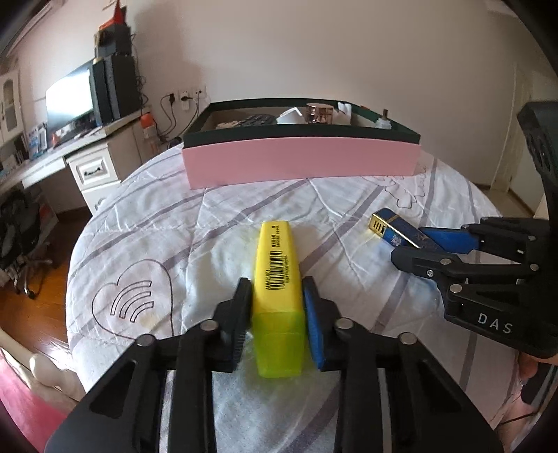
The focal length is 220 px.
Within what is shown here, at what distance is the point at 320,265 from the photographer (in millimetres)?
134

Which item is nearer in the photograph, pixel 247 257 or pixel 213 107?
pixel 247 257

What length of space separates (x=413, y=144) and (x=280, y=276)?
236mm

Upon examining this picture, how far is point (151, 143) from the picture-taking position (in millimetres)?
936

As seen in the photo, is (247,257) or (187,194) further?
(187,194)

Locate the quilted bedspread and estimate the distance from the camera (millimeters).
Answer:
(174,226), 160 millimeters

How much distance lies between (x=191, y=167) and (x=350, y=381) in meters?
0.209

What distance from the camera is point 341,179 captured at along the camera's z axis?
0.727ft

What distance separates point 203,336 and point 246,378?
33 millimetres

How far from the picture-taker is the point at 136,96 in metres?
0.874

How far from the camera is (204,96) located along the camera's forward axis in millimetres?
1052

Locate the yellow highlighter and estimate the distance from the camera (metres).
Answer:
(277,265), 0.118 metres

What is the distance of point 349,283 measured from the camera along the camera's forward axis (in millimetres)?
122

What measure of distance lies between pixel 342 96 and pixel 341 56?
28.2 cm

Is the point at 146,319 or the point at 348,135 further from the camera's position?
the point at 348,135

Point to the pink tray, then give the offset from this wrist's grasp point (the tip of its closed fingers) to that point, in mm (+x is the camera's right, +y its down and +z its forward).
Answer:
(300, 163), offset (28, -102, 81)

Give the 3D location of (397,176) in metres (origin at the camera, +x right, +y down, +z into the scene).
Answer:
(0.158, -0.068, 0.236)

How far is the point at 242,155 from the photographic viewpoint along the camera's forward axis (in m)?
0.197

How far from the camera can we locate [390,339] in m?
0.068

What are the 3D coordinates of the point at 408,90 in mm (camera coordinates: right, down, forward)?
(998, -1026, 1107)
